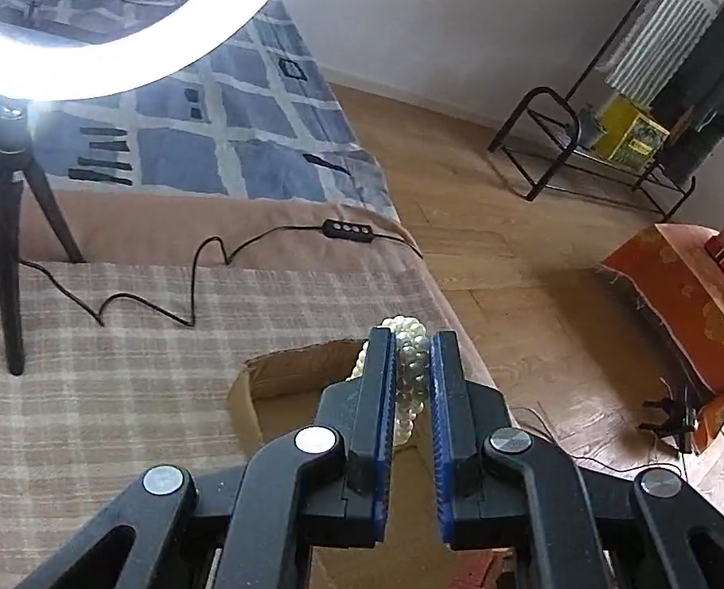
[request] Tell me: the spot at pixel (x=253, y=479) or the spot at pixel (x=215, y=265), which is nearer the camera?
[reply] The spot at pixel (x=253, y=479).
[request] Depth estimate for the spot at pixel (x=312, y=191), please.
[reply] 26.4 inches.
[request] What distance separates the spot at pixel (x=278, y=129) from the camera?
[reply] 29.3 inches.
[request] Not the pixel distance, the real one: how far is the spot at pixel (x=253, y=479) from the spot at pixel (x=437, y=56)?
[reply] 77.2 inches.
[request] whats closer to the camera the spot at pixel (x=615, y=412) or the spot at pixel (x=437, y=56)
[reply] The spot at pixel (x=615, y=412).
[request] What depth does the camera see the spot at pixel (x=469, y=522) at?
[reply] 2.8 inches.
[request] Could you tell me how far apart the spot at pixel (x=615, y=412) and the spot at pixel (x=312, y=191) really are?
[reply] 40.3 inches.
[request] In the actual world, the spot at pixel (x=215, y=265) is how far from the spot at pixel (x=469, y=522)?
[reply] 17.9 inches.
